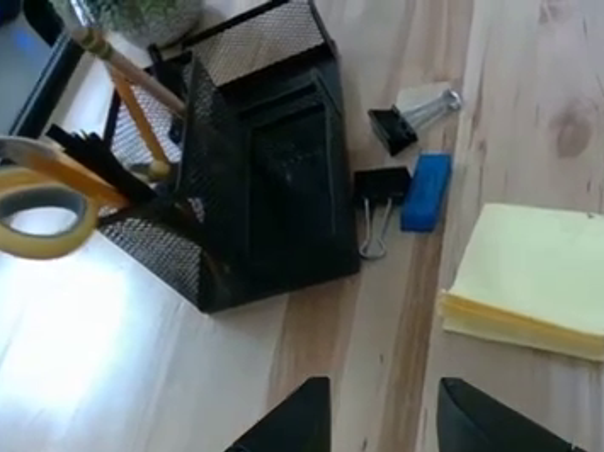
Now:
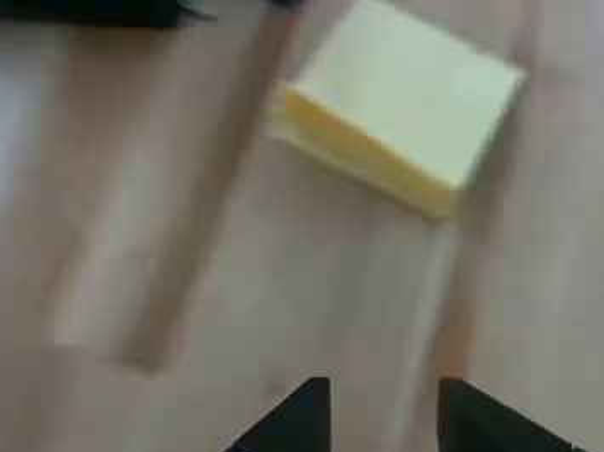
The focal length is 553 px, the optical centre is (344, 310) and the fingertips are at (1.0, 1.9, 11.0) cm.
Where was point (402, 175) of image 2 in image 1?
[555, 334]
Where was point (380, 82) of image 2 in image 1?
[515, 266]
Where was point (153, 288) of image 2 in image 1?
out of view
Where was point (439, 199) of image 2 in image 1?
[593, 346]
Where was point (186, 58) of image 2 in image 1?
[369, 291]
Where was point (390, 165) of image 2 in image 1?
[542, 329]
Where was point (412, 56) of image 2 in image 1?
[537, 238]
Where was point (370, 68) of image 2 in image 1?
[504, 258]
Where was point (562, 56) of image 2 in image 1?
out of view
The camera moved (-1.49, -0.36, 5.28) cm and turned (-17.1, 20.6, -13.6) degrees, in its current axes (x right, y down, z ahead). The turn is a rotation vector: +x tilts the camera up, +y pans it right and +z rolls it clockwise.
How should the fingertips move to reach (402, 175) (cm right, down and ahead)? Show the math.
In image 1: (555, 334)
Lens distortion: small
Without the rotation = (555, 334) rotated by (17.1, -20.6, 13.6) degrees = (358, 194)
Shift in x = 358 − 402 = -44 px
Pixels from centre = 358 − 344 = 14 px
Depth = (focal length × move right − pixels from centre × move ahead) ÷ shift = (553 × (-1.49) − 14 × 5.28) ÷ (-44) = (-823.97 − 73.92) ÷ (-44) = -897.89 ÷ (-44) = 20.4 cm
Right of the camera = (x − centre x) × depth ÷ focal length = (402 − 344) × 20.4 ÷ 553 = 2.1 cm
Down from the camera = (y − centre y) × depth ÷ focal length = (175 − 310) × 20.4 ÷ 553 = -5.0 cm
Offset = (right, down, depth) − fingertips = (2.1, -5.0, 20.4) − (1.0, 1.9, 11.0) = (1.1, -6.9, 9.4) cm
Between the fingers? no
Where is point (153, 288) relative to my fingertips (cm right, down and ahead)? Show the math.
In image 1: out of view, so can't triangulate
Depth ≈ 20.5 cm
Right of the camera = (x − centre x) × depth ÷ focal length = (153 − 344) × 20.5 ÷ 553 = -7.1 cm
Down from the camera = (y − centre y) × depth ÷ focal length = (288 − 310) × 20.5 ÷ 553 = -0.8 cm
Offset = (right, down, depth) − fingertips = (-7.1, -0.8, 20.5) − (1.0, 1.9, 11.0) = (-8.1, -2.7, 9.5) cm
Between the fingers? no
